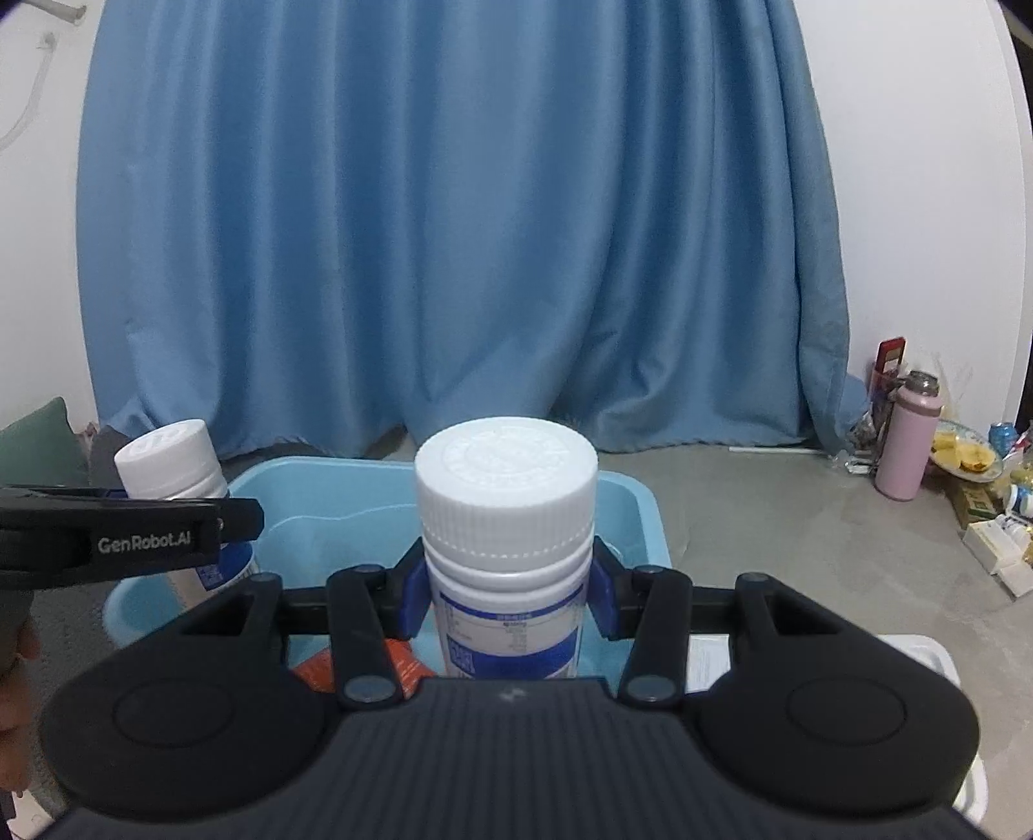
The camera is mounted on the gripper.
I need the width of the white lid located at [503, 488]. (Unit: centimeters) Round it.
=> About 4 cm.
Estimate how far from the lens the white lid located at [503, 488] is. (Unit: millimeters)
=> That's 94 mm.
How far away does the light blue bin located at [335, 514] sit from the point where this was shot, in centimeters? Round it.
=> I'd estimate 38 cm.
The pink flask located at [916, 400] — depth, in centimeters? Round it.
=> Its depth is about 51 cm.
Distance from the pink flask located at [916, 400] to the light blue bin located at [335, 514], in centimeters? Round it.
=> About 75 cm, straight-line.
